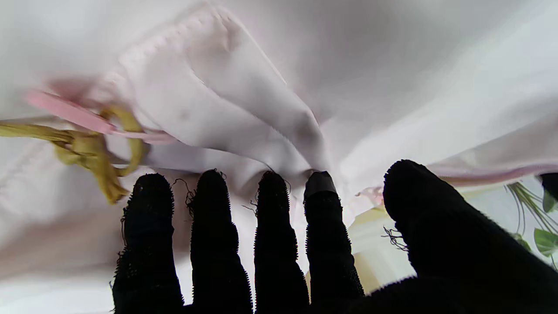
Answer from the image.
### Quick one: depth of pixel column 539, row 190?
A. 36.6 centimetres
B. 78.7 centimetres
B

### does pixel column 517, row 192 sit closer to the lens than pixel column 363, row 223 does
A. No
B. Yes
A

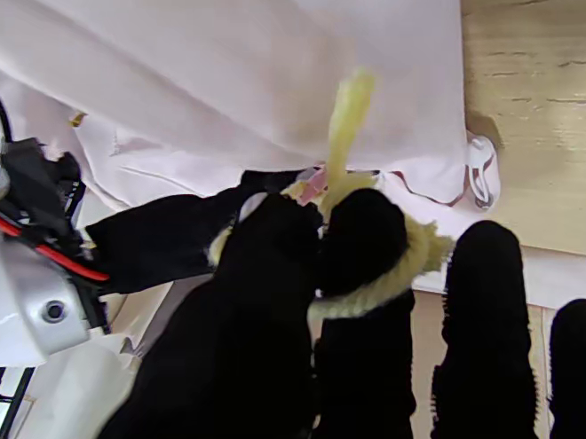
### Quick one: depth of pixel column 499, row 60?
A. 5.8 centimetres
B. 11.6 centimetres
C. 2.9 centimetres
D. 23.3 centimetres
D

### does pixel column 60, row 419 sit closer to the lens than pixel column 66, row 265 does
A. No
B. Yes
A

